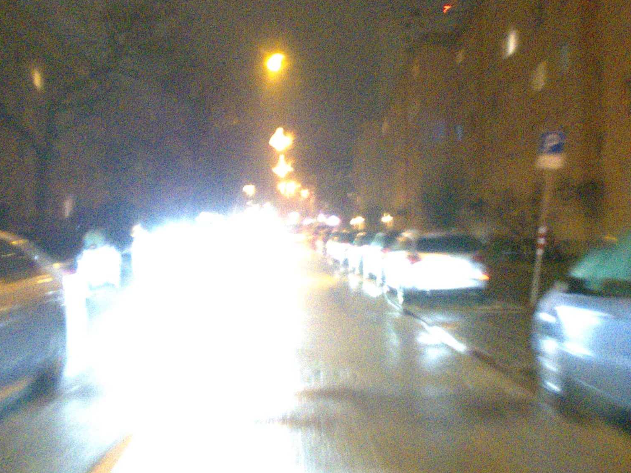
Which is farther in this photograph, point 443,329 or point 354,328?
point 443,329

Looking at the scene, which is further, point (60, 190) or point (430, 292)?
point (60, 190)

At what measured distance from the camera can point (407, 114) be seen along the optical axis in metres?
63.8

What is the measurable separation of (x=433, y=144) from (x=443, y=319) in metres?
41.2

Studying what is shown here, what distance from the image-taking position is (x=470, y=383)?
6.83 metres

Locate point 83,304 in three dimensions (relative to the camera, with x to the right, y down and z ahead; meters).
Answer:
(-2.35, 0.66, 6.89)

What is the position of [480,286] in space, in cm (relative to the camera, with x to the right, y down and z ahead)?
(331, 96, 1360)

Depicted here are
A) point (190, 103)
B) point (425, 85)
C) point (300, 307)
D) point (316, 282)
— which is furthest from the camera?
point (425, 85)

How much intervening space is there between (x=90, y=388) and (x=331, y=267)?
23727 mm

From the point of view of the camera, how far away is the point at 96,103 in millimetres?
24844

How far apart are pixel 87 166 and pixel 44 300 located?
59.2m

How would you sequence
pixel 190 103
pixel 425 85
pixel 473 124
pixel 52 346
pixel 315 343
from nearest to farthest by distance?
pixel 52 346
pixel 315 343
pixel 190 103
pixel 473 124
pixel 425 85

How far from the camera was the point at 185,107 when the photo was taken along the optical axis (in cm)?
2682

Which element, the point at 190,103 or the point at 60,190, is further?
the point at 60,190

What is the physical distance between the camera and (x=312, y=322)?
1133cm

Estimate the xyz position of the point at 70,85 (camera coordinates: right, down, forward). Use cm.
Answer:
(-960, -563, 2648)

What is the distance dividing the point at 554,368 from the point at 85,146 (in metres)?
60.1

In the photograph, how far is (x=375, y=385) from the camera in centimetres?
682

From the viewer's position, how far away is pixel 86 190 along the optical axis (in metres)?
61.7

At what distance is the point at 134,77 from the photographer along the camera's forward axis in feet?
88.1

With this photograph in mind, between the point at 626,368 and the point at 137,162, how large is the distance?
36.9 m

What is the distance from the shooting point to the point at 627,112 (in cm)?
2316

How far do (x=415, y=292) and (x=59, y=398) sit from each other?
867cm
